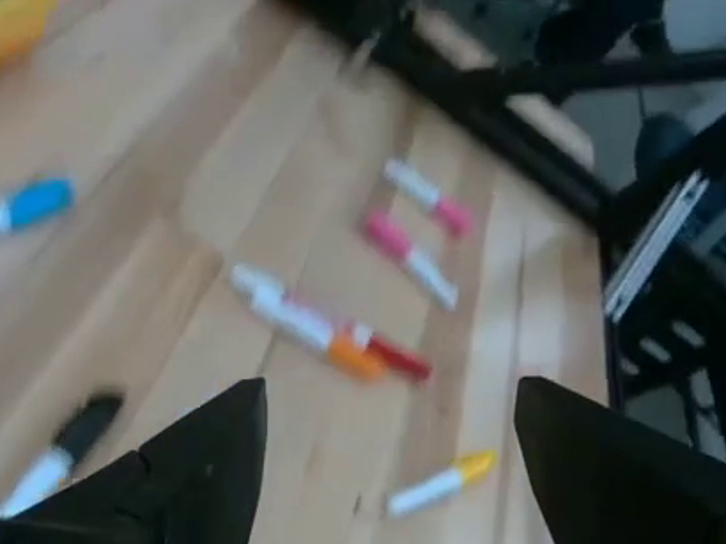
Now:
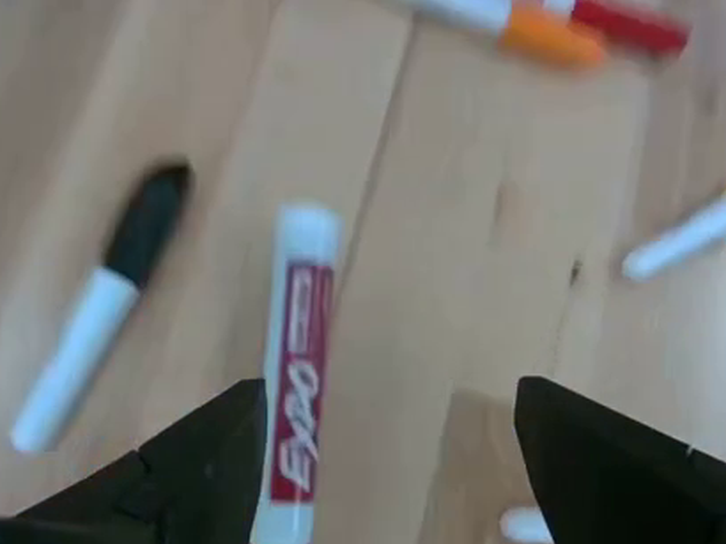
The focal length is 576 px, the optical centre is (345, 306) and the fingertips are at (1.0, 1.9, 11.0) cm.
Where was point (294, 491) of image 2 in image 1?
out of view
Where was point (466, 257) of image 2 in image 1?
[290, 485]
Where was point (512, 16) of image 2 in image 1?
[333, 344]
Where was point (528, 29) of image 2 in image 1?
[341, 353]
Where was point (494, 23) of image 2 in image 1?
[322, 346]
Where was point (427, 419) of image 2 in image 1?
out of view
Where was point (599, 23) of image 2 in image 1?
[381, 357]
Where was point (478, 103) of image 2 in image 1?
[307, 391]
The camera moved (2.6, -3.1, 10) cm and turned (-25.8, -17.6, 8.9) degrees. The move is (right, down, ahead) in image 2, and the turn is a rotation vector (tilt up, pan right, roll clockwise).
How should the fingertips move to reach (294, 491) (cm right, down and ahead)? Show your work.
Same point in image 1: out of view, so can't triangulate
Depth ≈ 14.9 cm
Right of the camera = (x - centre x) × depth / focal length = (294 - 345) × 14.9 / 576 = -1.3 cm
Down from the camera = (y - centre y) × depth / focal length = (491 - 306) × 14.9 / 576 = 4.8 cm
From the fingertips = (right, down, depth) - fingertips = (-1.3, 4.8, 14.9) - (1.0, 1.9, 11.0) = (-2.3, 2.9, 3.9) cm
If I closed now, would that point be between the fingertips? no
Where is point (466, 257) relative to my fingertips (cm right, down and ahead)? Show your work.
Same point in image 1: (290, 485)
Lens distortion: small
Corrected for the turn = (290, 485) rotated by (25.8, 17.6, -8.9) degrees = (478, 212)
Parallax in y = 212 - 257 = -45 px
Pixels from centre = 212 - 306 = -94 px
Depth = (focal length × move down - pixels from centre × move ahead) / parallax = (576 × (-3.1) - (-94) × 10) / (-45) = (-1785.6 - (-940)) / (-45) = -845.6 / (-45) = 18.8 cm
Right of the camera = (x - centre x) × depth / focal length = (466 - 345) × 18.8 / 576 = 3.9 cm
Down from the camera = (y - centre y) × depth / focal length = (257 - 306) × 18.8 / 576 = -1.6 cm
From the fingertips = (right, down, depth) - fingertips = (3.9, -1.6, 18.8) - (1.0, 1.9, 11.0) = (2.9, -3.5, 7.8) cm
If I closed now, would that point be between the fingertips? no
